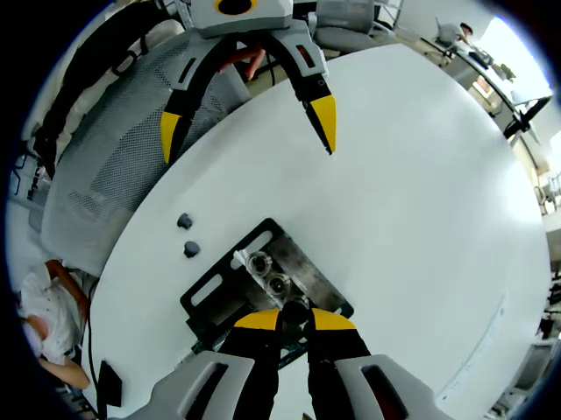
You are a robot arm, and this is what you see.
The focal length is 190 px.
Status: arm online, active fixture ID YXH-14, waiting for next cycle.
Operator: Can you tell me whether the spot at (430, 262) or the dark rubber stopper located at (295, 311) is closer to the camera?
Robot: the dark rubber stopper located at (295, 311)
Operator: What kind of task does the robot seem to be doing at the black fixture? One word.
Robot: Assembly
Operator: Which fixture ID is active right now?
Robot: The active fixture ID is YXH-14.
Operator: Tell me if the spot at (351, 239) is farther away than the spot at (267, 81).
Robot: no
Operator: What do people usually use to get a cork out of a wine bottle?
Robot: A corkscrew
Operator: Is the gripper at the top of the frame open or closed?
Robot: The top gripper is open, with its yellow-tipped fingers spread apart.
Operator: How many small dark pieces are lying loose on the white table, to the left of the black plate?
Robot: There are two small dark pieces lying loose there.
